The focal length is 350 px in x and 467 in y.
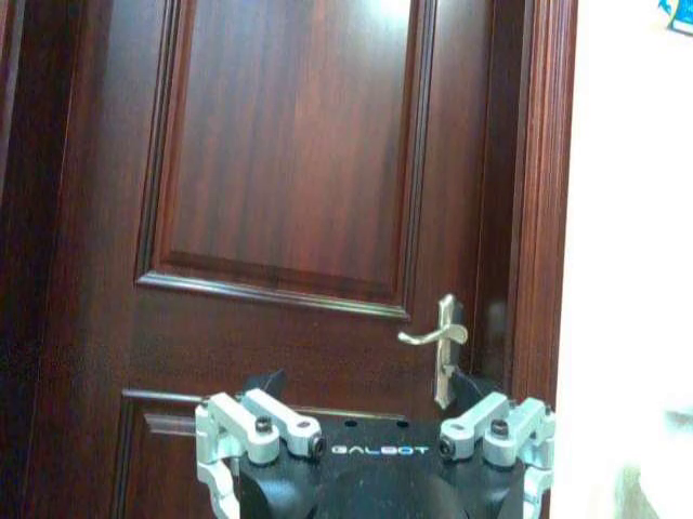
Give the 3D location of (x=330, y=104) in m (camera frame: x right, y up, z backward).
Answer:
(-0.026, 0.199, -0.578)

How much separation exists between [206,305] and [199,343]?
0.141 feet

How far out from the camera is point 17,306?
0.449 metres

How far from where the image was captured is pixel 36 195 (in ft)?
1.520

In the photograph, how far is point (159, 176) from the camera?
1.739 ft

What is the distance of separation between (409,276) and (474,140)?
215 mm

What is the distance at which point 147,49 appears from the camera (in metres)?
0.535

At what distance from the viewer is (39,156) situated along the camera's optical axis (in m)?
0.463

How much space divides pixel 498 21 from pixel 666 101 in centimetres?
28.1

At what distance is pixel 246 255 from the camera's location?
54.6 centimetres

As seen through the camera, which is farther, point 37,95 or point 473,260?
point 473,260

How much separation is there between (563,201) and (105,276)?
0.667m

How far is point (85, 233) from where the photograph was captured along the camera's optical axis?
0.508 metres

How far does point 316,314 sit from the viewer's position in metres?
0.554

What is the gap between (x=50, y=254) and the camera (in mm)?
490

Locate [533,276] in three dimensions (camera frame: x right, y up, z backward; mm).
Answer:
(266, -11, -498)

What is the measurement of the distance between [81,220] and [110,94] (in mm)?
146

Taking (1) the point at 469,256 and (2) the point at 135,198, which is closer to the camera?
(2) the point at 135,198

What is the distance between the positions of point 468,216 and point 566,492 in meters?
0.342

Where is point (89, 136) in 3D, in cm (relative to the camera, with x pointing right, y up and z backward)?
(-37.5, 14.2, -51.4)
